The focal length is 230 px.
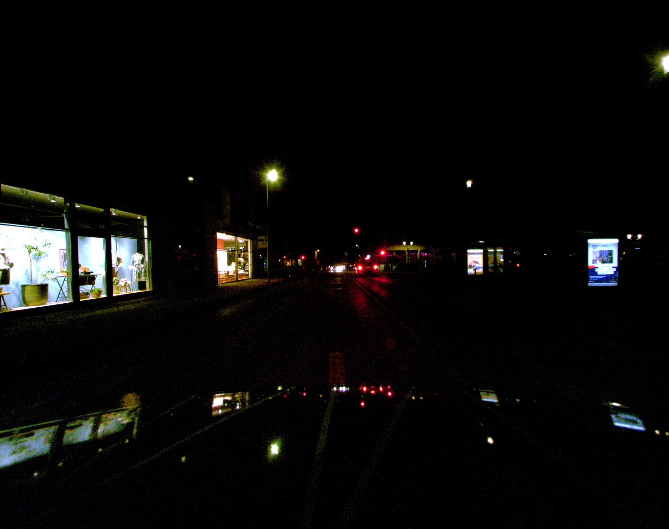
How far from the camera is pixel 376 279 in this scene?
20277 millimetres

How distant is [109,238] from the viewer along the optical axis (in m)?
8.43

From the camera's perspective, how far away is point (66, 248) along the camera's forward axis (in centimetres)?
784

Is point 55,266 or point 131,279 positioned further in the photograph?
point 131,279

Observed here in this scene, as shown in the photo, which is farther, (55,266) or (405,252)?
(405,252)

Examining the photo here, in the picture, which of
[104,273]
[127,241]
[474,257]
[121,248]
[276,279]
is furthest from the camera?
[276,279]

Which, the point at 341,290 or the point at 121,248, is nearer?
the point at 121,248

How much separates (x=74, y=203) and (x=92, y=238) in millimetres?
1166

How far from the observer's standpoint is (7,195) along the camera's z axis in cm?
663

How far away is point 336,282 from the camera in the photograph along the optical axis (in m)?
19.6

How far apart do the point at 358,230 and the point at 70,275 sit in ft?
97.1

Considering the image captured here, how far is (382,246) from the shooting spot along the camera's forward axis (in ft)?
135

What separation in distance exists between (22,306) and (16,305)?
487mm

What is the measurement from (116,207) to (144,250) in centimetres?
216

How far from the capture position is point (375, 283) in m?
17.2

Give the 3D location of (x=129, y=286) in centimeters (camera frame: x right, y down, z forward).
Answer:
(-823, 77, 936)

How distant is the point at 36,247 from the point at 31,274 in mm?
869

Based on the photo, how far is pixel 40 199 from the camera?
7.12 meters

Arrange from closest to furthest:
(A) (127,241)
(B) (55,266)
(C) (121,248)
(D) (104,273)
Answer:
(B) (55,266) < (D) (104,273) < (C) (121,248) < (A) (127,241)

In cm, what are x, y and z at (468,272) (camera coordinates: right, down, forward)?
(1002, 38, 1771)

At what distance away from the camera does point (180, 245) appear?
1432 cm

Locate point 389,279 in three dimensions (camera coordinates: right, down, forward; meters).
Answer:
(4.55, 1.07, 20.06)

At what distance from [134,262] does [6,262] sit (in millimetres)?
3626
